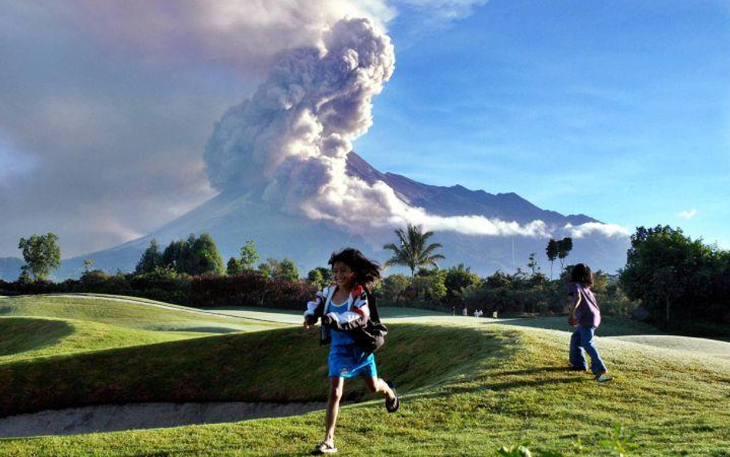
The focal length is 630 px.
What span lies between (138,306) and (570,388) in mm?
44517

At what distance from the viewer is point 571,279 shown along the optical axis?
1538 centimetres

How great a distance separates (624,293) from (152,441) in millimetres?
64170

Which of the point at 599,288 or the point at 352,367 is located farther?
the point at 599,288

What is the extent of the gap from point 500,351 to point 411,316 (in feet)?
148

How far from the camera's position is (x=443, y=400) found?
1308cm

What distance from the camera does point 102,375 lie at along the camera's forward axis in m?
24.1

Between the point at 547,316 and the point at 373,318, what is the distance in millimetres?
52893

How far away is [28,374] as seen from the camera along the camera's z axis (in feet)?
79.0

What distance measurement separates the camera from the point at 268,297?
7512 cm

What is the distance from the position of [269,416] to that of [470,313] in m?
55.9

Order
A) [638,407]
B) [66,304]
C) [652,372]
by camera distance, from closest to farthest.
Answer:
[638,407]
[652,372]
[66,304]

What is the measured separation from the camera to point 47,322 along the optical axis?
38.2 m

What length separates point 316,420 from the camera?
1219cm

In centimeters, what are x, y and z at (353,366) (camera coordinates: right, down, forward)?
(-18, 208, 949)

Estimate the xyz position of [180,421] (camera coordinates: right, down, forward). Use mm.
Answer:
(-6269, 6570, 21391)

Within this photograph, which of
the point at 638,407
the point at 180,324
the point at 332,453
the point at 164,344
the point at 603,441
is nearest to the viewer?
the point at 603,441

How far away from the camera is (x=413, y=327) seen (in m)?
24.1

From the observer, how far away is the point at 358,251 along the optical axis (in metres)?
9.55

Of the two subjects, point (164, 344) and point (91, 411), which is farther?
point (164, 344)

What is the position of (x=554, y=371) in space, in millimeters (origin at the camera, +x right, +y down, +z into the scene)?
(4677, 3525, 15570)

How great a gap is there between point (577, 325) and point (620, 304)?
55.2 m
